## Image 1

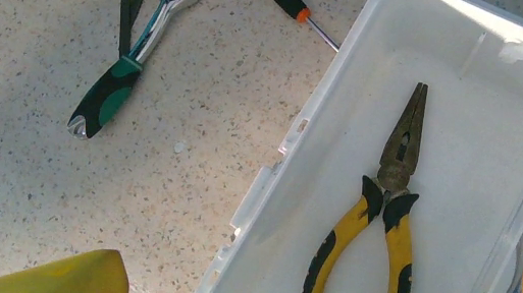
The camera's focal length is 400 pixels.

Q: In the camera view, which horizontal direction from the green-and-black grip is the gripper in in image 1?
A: right
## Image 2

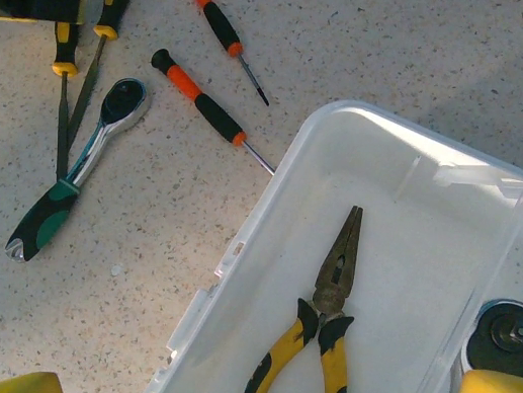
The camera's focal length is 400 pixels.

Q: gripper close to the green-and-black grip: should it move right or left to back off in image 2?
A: right
